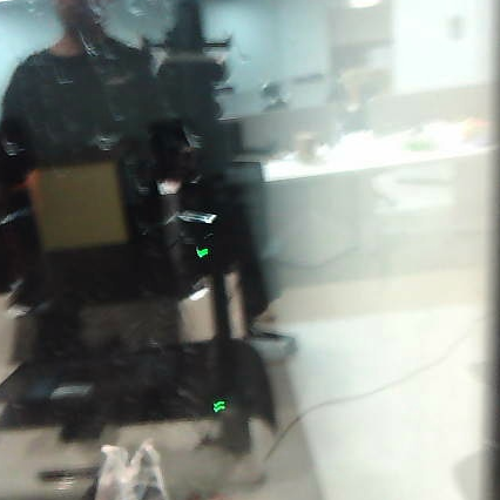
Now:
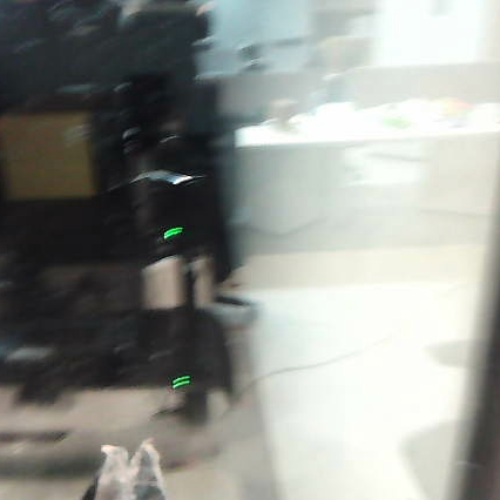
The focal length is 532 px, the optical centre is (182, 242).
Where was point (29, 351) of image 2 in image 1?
[71, 389]
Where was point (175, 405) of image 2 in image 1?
[216, 435]
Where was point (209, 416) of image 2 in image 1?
[251, 444]
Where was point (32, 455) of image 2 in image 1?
[76, 491]
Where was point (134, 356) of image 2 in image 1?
[173, 389]
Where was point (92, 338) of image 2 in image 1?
[131, 374]
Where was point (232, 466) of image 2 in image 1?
[279, 494]
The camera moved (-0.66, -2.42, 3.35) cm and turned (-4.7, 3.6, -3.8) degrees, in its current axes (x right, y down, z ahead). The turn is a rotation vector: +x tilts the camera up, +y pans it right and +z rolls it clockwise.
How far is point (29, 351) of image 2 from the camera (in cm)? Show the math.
Match in image 1: (71, 389)
Lens distortion: small
Without the rotation = (71, 389) rotated by (4.7, -3.6, 3.8) degrees = (30, 336)
Disparity in y = 336 - 351 = -15 px
Pixels from centre = 336 - 242 = 94 px
Depth = (focal length * move down - pixels from centre * move ahead) / disparity = (532 * (-2.42) - 94 * 3.35) / (-15) = (-1287.44 - 314.9) / (-15) = -1602.34 / (-15) = 106.8 cm
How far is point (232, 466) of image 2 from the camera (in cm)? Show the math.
Match in image 1: (279, 494)
Lens distortion: small
Without the rotation = (279, 494) rotated by (4.7, -3.6, 3.8) degrees = (227, 445)
Disparity in y = 445 - 466 = -21 px
Pixels from centre = 445 - 242 = 203 px
Depth = (focal length * move down - pixels from centre * move ahead) / disparity = (532 * (-2.42) - 203 * 3.35) / (-21) = (-1287.44 - 680.05) / (-21) = -1967.49 / (-21) = 93.7 cm
